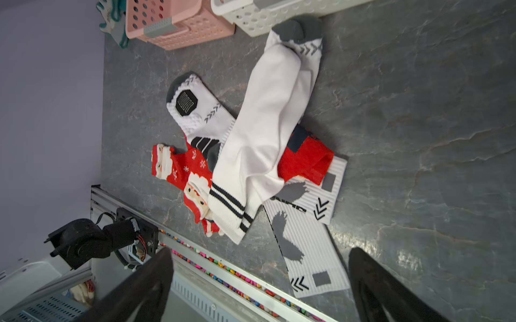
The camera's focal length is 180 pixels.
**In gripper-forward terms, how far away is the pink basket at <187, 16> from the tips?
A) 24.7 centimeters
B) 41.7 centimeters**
A) 24.7 centimeters

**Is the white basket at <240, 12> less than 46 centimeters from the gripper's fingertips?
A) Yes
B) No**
A) Yes

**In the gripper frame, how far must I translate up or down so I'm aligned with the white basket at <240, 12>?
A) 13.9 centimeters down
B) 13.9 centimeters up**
B) 13.9 centimeters up

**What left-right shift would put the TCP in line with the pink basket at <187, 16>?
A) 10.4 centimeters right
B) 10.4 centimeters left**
B) 10.4 centimeters left

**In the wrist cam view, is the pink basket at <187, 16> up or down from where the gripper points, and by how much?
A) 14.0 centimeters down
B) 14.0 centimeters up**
B) 14.0 centimeters up

